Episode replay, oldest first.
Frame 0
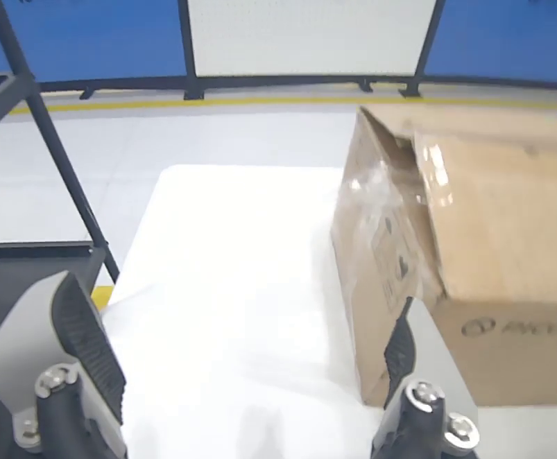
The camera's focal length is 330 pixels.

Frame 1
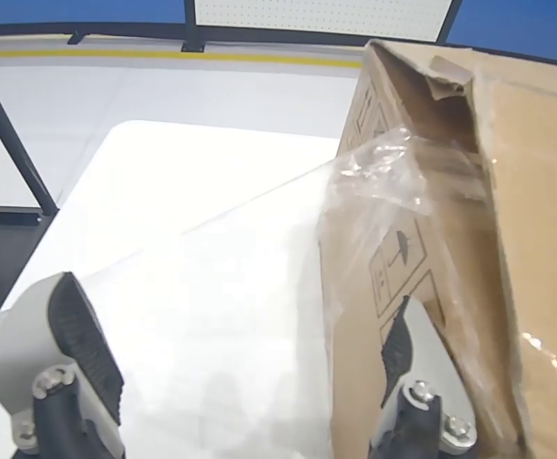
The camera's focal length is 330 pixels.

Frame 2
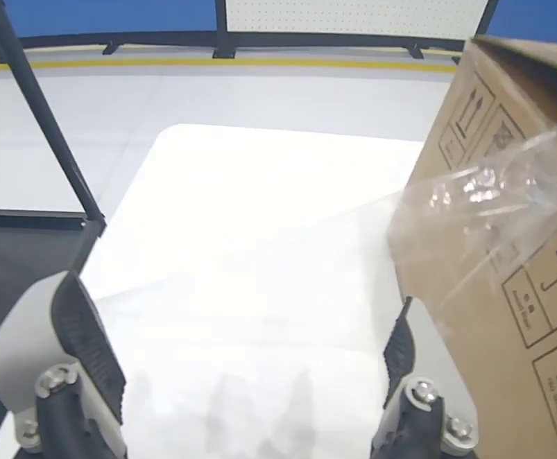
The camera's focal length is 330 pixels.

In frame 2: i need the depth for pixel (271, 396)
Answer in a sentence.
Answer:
It's roughly 0.22 m from the lens.
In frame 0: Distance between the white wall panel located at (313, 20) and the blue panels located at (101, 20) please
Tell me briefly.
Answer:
About 1.24 m apart.
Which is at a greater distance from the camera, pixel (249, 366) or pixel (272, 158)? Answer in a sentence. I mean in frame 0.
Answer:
Pixel (272, 158) is the farther one.
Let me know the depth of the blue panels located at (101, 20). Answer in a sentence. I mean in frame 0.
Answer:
The depth is 1.97 m.
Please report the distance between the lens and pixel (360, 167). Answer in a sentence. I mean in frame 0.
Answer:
Its depth is about 0.33 m.
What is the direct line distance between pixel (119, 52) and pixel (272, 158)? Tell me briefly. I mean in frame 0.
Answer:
Just about 1.24 m.
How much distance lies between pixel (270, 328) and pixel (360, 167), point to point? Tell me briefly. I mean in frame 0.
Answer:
approx 0.18 m
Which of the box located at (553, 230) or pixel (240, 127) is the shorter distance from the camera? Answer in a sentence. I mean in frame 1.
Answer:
It's the box located at (553, 230).
